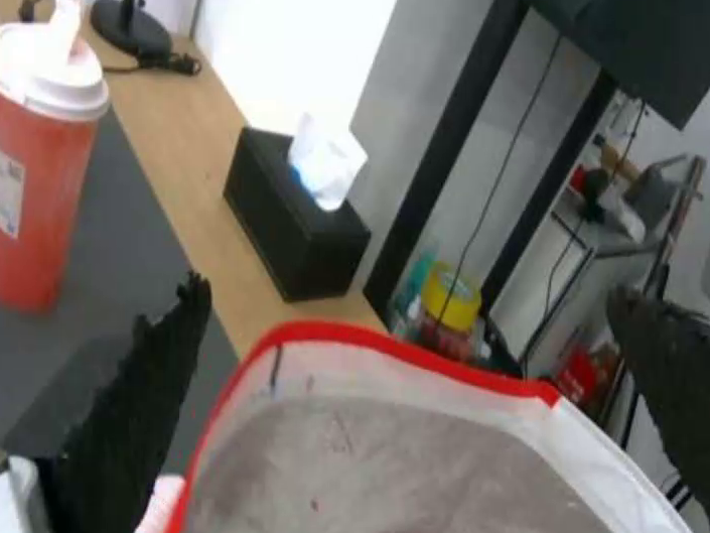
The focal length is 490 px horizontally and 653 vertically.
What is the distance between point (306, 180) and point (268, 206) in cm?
7.2

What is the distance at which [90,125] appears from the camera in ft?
1.41

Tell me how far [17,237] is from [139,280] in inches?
5.84

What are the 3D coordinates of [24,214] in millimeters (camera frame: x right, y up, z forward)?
(-286, 34, 434)

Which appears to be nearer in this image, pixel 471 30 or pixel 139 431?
pixel 139 431

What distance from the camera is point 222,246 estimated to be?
2.285 feet

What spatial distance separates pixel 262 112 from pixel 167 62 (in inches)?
7.59

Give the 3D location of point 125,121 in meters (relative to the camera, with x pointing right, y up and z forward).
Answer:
(-0.361, 0.171, 0.790)

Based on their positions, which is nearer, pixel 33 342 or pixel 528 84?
pixel 33 342

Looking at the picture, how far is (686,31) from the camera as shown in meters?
0.96

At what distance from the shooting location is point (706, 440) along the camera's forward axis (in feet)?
0.30

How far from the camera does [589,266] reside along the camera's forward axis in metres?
1.69

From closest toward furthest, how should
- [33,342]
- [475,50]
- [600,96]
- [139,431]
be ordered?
[139,431], [33,342], [475,50], [600,96]

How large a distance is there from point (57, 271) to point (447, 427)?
0.42 metres

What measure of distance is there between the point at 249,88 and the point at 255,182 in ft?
1.19

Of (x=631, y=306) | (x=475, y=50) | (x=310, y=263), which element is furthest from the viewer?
(x=475, y=50)

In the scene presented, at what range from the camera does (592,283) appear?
189.1 centimetres

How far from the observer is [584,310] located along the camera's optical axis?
2.08 m

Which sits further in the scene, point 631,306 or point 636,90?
point 636,90

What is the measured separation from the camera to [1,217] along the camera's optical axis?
0.44m

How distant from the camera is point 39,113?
0.39m

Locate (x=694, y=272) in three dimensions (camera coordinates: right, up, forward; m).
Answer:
(1.677, -0.021, 2.332)

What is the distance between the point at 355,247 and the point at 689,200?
201.0cm
